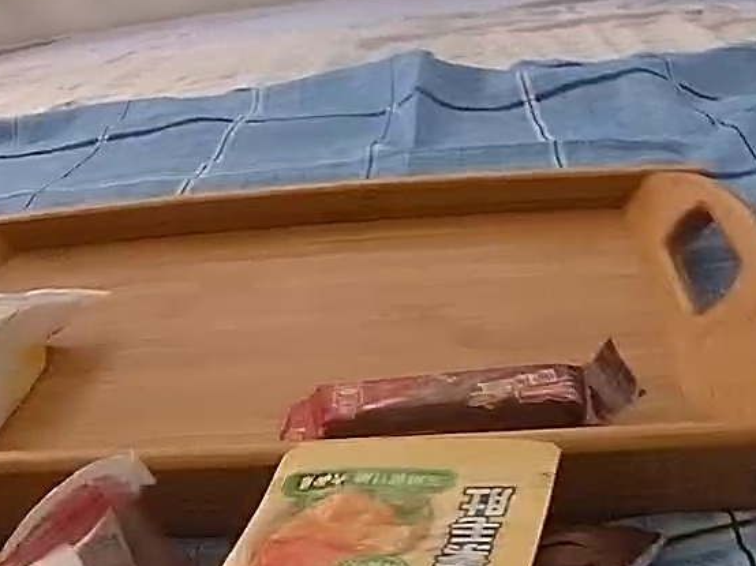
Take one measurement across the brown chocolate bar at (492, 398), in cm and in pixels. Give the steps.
Real size: about 9.3 cm
Endpoints: (282, 430), (633, 377)
Size in the image = sqrt((633 - 282)^2 + (430 - 377)^2) = 355 px
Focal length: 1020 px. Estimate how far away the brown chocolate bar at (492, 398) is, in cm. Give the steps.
Depth = focal length * real size / size in the image = 1020 * 9.3 / 355 = 26.7 cm
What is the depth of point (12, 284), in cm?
42.4
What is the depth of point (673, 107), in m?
0.64
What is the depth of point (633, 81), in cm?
68.6
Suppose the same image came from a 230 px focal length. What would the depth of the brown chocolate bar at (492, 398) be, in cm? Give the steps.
Depth = focal length * real size / size in the image = 230 * 9.3 / 355 = 6.0 cm
